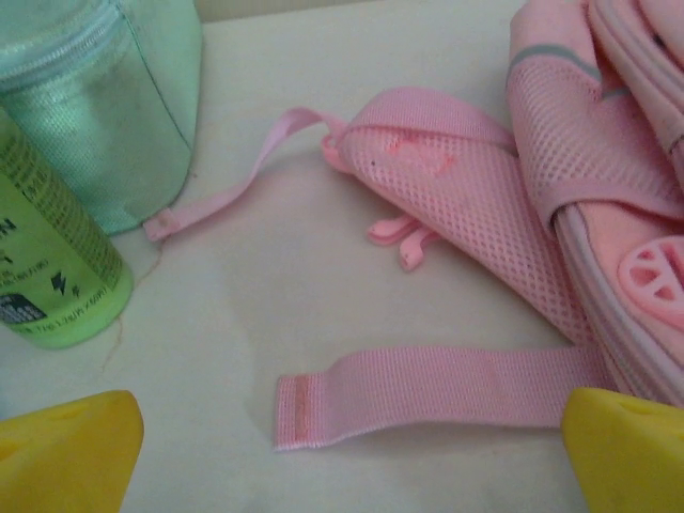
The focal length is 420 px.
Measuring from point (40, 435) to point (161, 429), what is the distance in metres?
0.086

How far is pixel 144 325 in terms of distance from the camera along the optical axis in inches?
7.00

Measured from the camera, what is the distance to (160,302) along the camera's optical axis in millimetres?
184

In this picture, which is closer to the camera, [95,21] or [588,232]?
[588,232]

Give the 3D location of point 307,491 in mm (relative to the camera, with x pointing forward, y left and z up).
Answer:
(135, 11, -76)

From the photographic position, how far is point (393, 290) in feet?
0.587

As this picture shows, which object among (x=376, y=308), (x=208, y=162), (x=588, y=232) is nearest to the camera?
(x=588, y=232)

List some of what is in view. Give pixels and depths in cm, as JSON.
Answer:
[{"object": "bag", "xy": [599, 214], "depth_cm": 13.6}]

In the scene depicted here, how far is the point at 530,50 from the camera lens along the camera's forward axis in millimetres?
188

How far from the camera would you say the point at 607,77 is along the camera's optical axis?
18.6 centimetres

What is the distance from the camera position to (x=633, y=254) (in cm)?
12.7

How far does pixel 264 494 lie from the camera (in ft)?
0.441

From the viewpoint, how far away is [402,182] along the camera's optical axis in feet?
0.576

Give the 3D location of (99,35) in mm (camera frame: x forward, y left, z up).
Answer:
(180, 105, 95)

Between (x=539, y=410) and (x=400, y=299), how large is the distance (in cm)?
6.5

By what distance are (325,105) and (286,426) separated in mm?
201

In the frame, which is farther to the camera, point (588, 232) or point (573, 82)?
point (573, 82)

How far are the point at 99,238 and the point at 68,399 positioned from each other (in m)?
0.064
